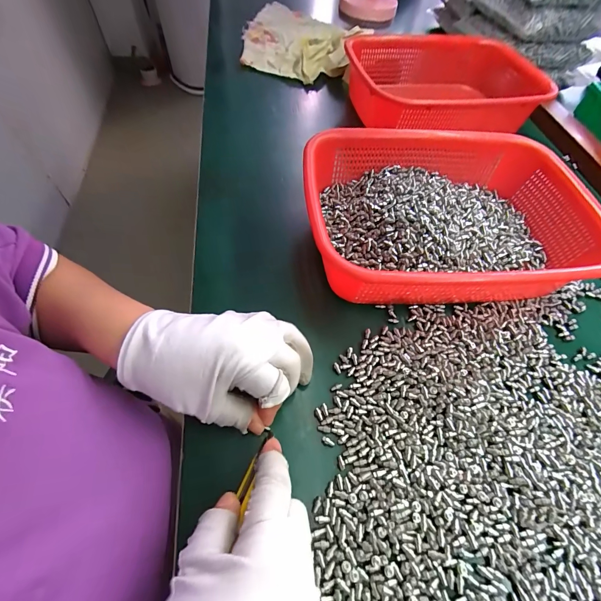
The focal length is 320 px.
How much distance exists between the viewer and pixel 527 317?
1.019 ft

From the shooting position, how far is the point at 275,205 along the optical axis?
24.85 inches

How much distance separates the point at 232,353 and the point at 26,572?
13.4cm

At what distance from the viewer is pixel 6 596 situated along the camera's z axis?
5.56 inches

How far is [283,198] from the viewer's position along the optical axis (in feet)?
2.03

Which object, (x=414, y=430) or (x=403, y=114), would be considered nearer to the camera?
(x=414, y=430)

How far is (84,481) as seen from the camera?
0.18 metres

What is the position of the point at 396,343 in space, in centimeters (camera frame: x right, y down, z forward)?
(8.9, 3.9, 28.9)

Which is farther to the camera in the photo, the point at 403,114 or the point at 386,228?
the point at 403,114

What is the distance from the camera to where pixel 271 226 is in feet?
2.19

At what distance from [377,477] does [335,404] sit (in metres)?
0.06

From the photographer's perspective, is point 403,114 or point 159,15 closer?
point 403,114

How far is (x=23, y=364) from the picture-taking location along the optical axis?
0.19 metres

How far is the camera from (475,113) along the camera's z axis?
426mm

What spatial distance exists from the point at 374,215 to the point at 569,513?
0.28 metres

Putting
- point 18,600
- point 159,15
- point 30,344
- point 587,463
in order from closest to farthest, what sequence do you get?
point 18,600 → point 30,344 → point 587,463 → point 159,15

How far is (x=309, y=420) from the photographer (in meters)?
0.26

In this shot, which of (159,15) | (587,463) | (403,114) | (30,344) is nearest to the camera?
(30,344)

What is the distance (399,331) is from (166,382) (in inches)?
7.99

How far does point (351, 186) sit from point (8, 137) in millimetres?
1357

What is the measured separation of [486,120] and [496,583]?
0.52 meters

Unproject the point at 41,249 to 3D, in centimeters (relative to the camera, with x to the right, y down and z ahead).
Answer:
(-23.2, -4.7, 29.1)

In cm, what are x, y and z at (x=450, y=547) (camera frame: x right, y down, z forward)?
(10.0, 16.4, 20.9)
